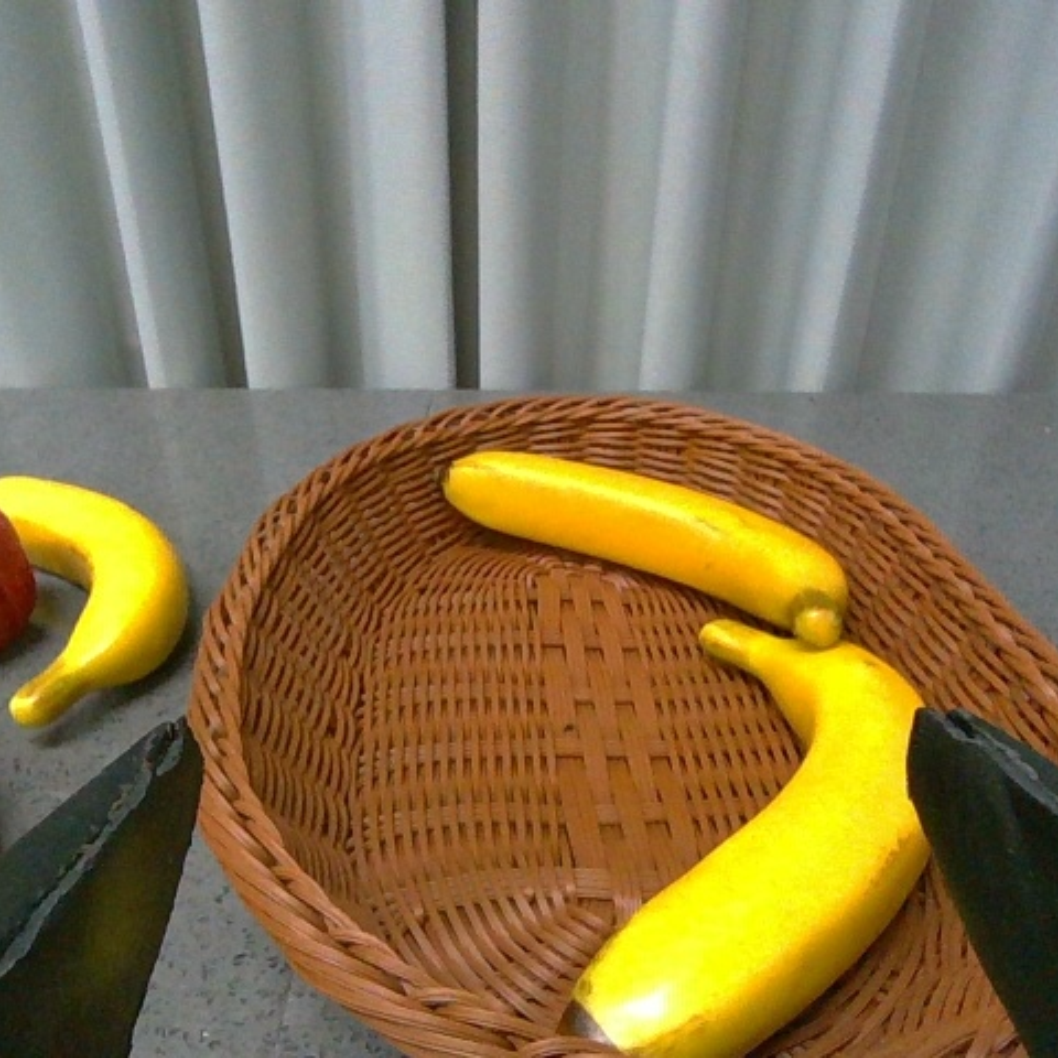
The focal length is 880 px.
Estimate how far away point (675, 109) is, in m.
0.55
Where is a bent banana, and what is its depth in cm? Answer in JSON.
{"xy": [787, 871], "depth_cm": 21.2}
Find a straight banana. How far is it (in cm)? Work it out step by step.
Location: (644, 532)
Edge pixels: (460, 460), (848, 600)
Span in pixels = sqrt((848 - 460)^2 + (600 - 460)^2) = 412 px
Real span: about 17.5 cm
Depth = focal length * real span / span in pixels = 880 * 17.5 / 412 = 37.4 cm
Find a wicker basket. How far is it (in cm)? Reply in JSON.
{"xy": [393, 730], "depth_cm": 31.0}
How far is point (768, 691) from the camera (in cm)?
32.8
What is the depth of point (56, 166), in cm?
60.3
